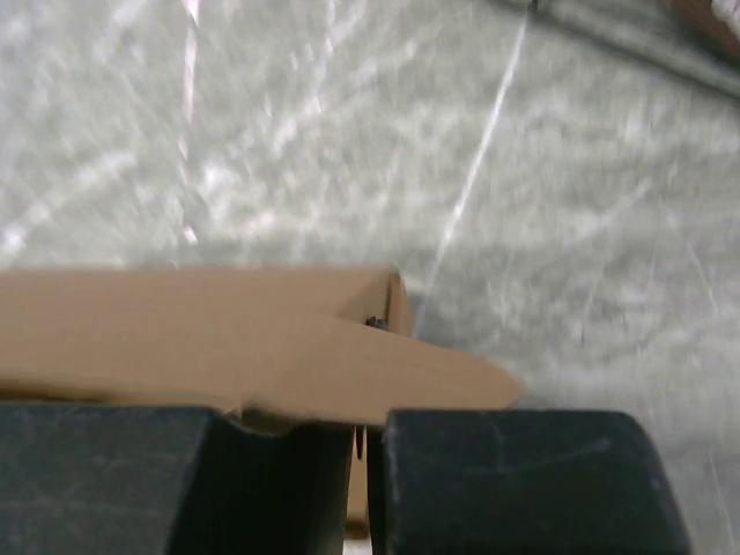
Could you tell me how far apart point <606, 162> and point <470, 234> really are? I need it in cm. Answer: 7.7 centimeters
Could you tell me how far apart point <361, 180> and point <702, 289> really are? I need it in cm. Answer: 17.5 centimeters
Could you tell me how far apart point <152, 207> and point <72, 215> really are? I need it in cm. Answer: 5.5 centimeters
In this photo, does point <361, 180> lie less than 40 centimeters from the point the shot was taken from? Answer: yep
